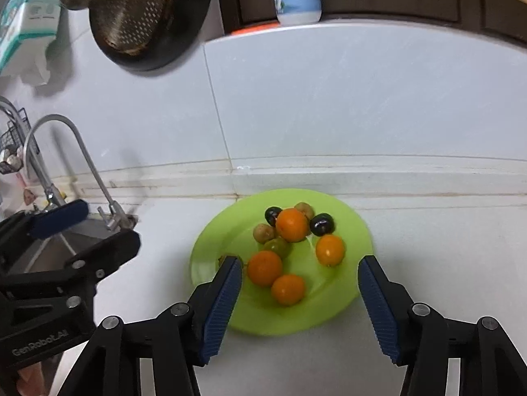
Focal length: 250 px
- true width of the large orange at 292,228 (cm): 4
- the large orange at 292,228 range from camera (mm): 290
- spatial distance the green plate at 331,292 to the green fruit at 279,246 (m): 0.08
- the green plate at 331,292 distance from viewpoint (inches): 9
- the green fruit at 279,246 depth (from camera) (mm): 284
